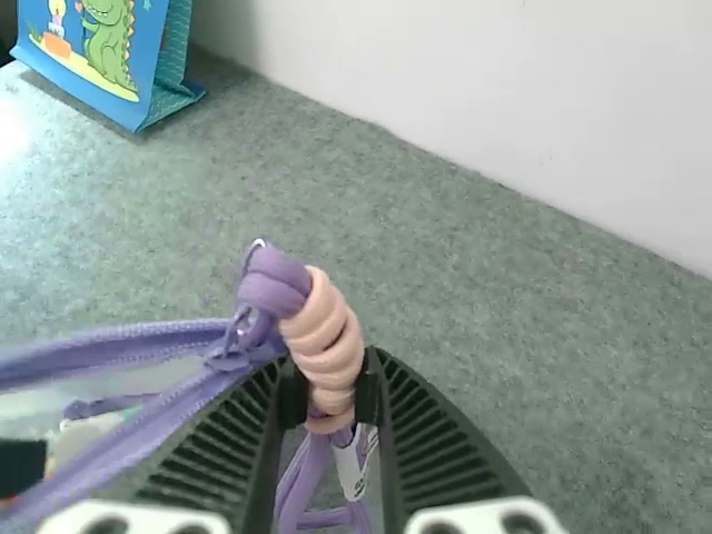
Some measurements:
How much farther the blue gift bag at (x=111, y=50) is than the spot at (x=433, y=336) from the camera: 97 mm.
Between the spot at (x=609, y=76) and the spot at (x=293, y=200), the lens is nearest to the spot at (x=609, y=76).
The spot at (x=397, y=504) is at a depth of 80 mm.
The camera sees the spot at (x=676, y=356) at a depth of 350 mm.
The camera depth at the spot at (x=631, y=76) is 329 mm.
